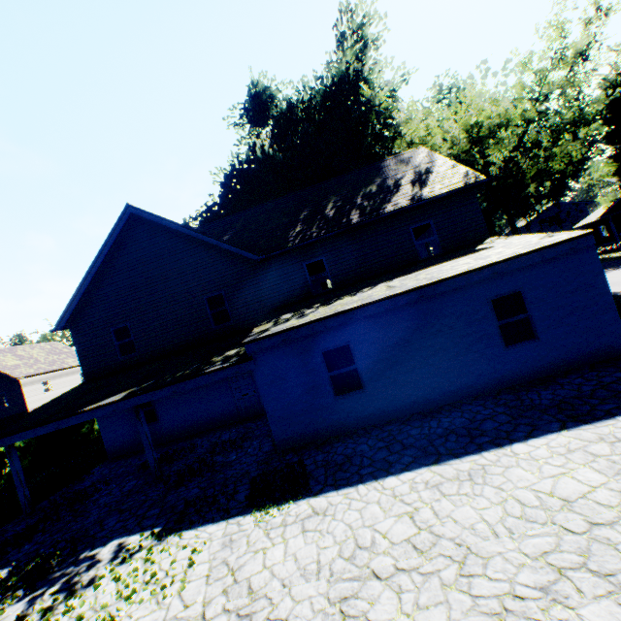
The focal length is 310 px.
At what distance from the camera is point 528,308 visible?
8.65 m

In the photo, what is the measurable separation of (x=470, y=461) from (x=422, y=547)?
2218 mm

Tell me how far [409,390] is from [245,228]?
41.9 ft

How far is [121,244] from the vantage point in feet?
49.9

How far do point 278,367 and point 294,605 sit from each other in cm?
577

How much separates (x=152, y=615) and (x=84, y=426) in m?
25.4

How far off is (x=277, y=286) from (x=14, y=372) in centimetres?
3559

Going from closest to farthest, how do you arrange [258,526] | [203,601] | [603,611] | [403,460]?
[603,611] → [203,601] → [258,526] → [403,460]

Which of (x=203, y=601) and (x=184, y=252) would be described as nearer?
(x=203, y=601)

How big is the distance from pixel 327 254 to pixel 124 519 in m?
11.5

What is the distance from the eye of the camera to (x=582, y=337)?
336 inches

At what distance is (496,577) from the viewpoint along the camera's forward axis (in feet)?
11.8

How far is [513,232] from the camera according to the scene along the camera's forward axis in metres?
20.5

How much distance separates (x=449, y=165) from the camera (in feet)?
50.4

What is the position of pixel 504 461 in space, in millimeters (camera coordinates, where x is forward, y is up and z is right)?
(5602, -2722, 3492)

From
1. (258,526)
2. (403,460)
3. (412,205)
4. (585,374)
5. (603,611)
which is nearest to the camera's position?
(603,611)

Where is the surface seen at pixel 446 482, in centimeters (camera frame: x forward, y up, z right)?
(552, -306, 242)

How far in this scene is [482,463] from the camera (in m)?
5.74

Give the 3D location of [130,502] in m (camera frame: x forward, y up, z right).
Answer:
(9.16, -5.65, -5.31)

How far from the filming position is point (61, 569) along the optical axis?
22.1 ft

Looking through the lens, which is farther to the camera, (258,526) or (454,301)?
(454,301)

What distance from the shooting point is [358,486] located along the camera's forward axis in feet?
20.5

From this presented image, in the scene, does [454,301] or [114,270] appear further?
[114,270]
